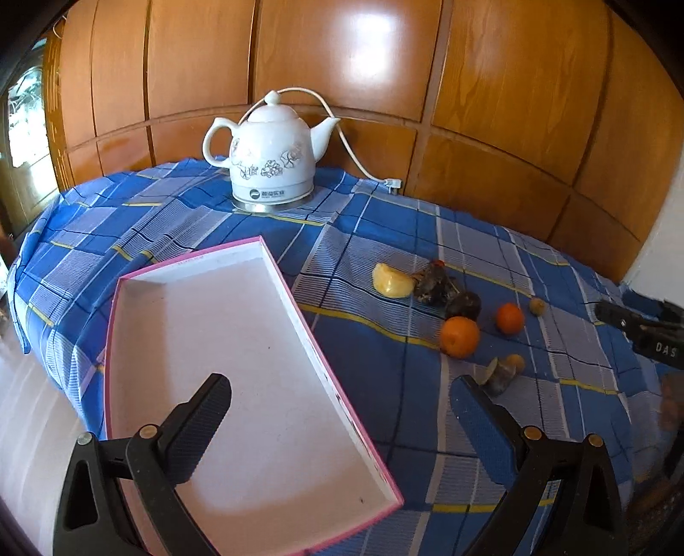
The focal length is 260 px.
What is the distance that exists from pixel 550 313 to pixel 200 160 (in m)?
0.850

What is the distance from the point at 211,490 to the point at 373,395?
150mm

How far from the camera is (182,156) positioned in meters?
0.571

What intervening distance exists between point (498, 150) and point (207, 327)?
0.589 metres

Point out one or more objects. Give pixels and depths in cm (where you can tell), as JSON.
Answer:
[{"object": "white power cord", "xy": [342, 141]}, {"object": "wood-framed glazed door", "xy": [26, 128]}, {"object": "plug", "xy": [393, 185], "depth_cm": 49.7}]

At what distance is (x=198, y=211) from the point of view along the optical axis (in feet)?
1.242

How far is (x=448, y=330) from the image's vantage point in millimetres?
236

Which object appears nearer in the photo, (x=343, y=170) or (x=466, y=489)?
(x=466, y=489)

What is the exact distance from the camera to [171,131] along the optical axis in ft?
1.688

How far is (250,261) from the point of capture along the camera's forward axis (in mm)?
297

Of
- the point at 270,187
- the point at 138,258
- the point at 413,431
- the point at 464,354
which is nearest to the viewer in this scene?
the point at 413,431

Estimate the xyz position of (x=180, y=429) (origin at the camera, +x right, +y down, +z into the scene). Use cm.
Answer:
(-5.0, 4.1, 6.4)

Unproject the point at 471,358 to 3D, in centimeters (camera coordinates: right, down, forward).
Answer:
(13.8, 6.3, 24.7)

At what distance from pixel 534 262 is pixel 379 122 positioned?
1.372ft

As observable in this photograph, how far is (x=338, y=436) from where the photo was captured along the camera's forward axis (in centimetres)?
17.8

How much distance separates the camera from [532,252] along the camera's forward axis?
44.0 cm

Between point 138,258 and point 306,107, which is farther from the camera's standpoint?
point 306,107

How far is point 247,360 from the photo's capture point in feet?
0.701
